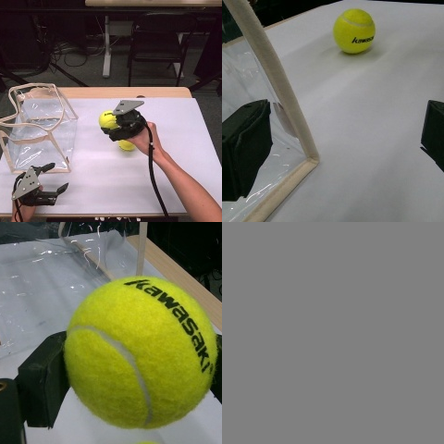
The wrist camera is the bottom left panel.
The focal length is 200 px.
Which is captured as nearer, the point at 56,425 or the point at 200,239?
the point at 56,425

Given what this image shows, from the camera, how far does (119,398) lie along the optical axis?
69mm

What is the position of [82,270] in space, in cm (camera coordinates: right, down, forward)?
(-5.6, -12.5, 40.5)

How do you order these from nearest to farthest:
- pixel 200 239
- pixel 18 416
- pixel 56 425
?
1. pixel 18 416
2. pixel 56 425
3. pixel 200 239

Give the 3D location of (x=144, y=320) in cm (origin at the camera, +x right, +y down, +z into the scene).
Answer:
(1.1, -0.4, 6.6)

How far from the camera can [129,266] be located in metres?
0.34

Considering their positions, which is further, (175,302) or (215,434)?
(215,434)

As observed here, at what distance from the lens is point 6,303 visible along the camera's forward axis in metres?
0.33

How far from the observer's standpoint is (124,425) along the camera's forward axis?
7.6 cm

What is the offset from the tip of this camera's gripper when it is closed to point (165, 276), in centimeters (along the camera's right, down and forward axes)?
(11.4, -13.6, 34.8)

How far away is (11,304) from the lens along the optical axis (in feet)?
1.07

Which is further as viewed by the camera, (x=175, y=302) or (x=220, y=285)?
(x=220, y=285)

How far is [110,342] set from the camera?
0.07 metres

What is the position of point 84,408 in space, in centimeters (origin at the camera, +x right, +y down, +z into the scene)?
(-3.2, 9.1, 24.5)

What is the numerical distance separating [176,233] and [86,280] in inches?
51.68

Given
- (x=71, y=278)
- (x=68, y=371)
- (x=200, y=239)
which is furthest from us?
(x=200, y=239)

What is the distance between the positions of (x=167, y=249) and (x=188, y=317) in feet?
5.46

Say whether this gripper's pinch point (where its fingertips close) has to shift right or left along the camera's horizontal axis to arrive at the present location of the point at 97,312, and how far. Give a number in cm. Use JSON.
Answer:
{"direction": "left", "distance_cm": 1.8}

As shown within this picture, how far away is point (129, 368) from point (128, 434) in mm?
198

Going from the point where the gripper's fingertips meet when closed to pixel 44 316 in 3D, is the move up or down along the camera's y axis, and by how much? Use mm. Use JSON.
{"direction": "up", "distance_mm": 32}

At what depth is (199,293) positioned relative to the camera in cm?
44.2

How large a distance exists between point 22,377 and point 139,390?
1.54 inches

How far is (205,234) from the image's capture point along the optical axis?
1345 millimetres

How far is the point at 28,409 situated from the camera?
0.07 meters

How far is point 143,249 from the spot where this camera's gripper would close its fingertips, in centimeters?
21.5

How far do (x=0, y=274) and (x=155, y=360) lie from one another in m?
0.39

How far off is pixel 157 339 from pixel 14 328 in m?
0.28
